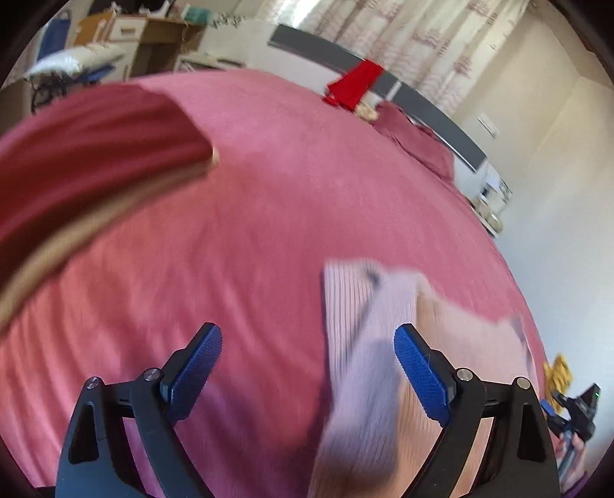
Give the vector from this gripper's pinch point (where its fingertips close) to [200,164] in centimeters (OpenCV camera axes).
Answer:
(-9.0, -11.6, 4.3)

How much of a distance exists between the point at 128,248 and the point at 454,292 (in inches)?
13.44

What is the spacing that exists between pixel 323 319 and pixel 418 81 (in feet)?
5.571

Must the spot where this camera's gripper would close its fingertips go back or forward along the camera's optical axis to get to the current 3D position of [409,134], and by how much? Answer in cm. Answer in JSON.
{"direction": "forward", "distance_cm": 97.8}

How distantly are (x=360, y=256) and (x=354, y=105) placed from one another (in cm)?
131.8

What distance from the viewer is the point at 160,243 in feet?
0.409

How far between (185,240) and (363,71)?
155.1 centimetres

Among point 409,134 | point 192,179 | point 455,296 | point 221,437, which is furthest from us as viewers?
point 409,134

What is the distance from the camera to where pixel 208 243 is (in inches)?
5.61

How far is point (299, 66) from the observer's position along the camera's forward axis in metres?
1.143

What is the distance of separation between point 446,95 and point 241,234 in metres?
1.749

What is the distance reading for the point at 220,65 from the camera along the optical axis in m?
1.069

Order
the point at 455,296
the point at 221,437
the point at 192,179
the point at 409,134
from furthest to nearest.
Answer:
1. the point at 409,134
2. the point at 455,296
3. the point at 192,179
4. the point at 221,437

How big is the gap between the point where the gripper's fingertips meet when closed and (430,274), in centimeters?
19.7

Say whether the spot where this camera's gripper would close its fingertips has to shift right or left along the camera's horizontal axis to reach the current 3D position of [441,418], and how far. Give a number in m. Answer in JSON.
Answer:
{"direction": "right", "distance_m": 0.046}

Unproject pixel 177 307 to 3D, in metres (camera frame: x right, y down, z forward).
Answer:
(-0.067, 0.025, 0.108)

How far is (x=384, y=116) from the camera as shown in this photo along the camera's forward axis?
3.719 ft

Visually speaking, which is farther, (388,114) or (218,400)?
(388,114)

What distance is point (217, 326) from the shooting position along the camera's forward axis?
0.095 meters

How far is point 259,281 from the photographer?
14.3cm

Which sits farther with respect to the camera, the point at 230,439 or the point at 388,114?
the point at 388,114

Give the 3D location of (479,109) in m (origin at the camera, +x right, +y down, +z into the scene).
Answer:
(1.280, -1.102, 1.096)

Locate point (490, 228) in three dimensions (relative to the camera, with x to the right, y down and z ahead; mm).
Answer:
(1470, -243, 1432)

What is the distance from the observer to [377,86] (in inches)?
45.18

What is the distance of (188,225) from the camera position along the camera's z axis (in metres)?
0.144

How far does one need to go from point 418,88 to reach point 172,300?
5.686 feet

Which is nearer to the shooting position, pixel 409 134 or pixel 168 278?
pixel 168 278
